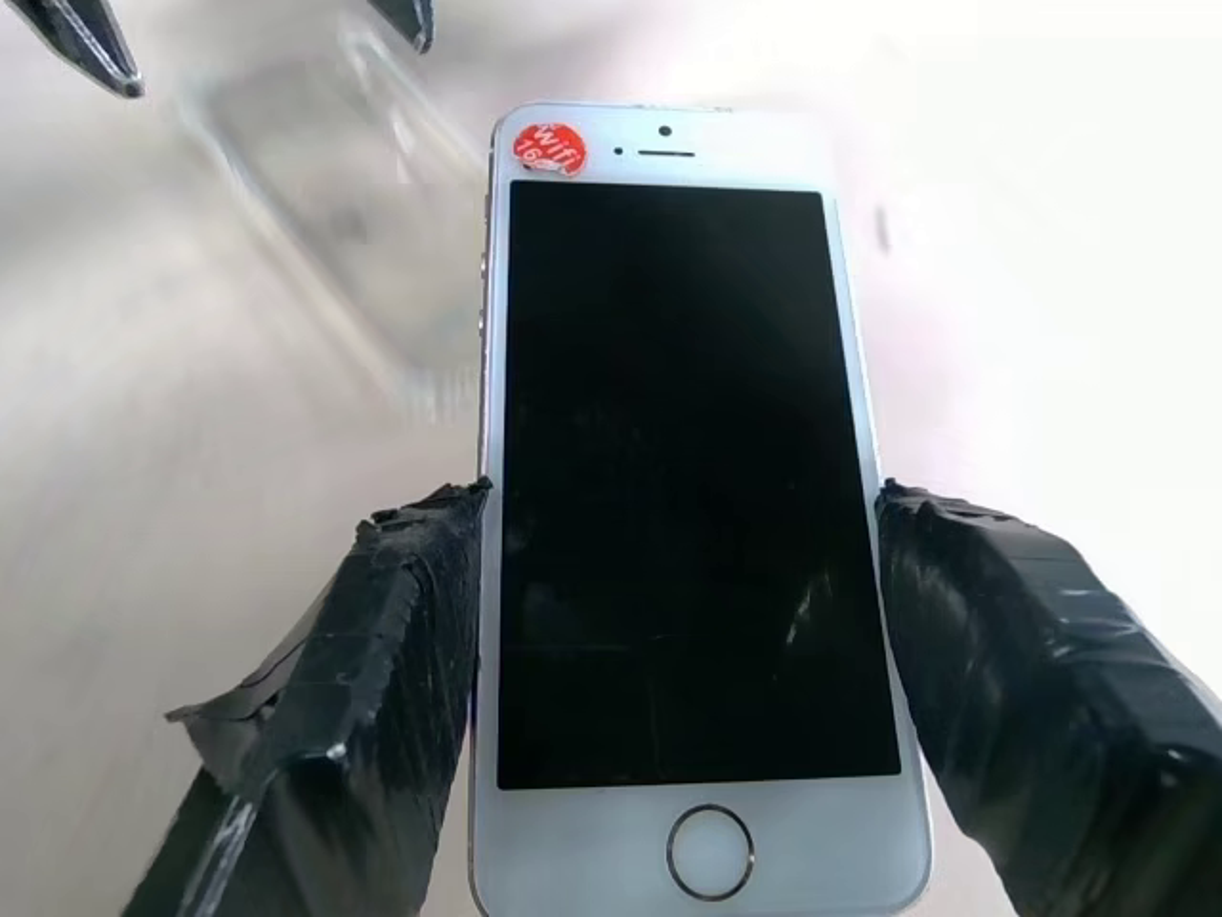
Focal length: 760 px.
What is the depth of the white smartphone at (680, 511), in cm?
10.0
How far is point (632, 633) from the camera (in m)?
0.093
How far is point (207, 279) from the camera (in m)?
0.185
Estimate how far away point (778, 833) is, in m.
0.087
